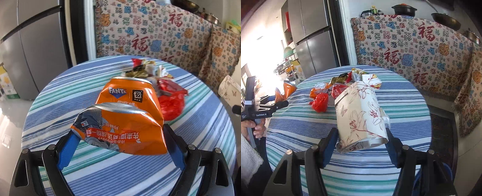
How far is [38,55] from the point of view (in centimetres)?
64.7

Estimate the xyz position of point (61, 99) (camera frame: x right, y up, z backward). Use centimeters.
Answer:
(-15.4, -0.5, -24.2)

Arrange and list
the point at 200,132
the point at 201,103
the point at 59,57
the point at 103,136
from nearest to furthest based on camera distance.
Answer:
the point at 103,136, the point at 200,132, the point at 201,103, the point at 59,57

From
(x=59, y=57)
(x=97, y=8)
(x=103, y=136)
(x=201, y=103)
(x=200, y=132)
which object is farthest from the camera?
(x=59, y=57)

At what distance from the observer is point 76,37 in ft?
1.683

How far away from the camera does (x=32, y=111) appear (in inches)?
8.08

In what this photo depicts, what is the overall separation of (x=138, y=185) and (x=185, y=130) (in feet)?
0.537

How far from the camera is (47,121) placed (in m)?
0.193

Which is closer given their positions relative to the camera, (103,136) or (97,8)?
(103,136)

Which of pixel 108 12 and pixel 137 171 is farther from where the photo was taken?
pixel 108 12

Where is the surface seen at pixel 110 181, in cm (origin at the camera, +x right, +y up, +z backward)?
(-1.8, -13.9, -13.4)

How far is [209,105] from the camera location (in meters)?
0.270

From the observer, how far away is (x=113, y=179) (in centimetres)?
13.8

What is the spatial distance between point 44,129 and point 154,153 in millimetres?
219

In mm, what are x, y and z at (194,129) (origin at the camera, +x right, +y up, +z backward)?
(189, -82, -210)

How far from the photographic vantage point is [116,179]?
13.8 centimetres

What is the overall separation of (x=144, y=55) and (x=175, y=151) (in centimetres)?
69.5

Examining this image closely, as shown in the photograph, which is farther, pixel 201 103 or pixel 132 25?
pixel 132 25

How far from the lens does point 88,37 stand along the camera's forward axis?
52.1 cm

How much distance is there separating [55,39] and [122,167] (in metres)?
0.863

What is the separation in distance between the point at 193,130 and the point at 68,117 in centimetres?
29.7

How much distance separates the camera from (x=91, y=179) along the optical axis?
0.439 feet

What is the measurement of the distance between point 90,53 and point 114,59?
0.847ft
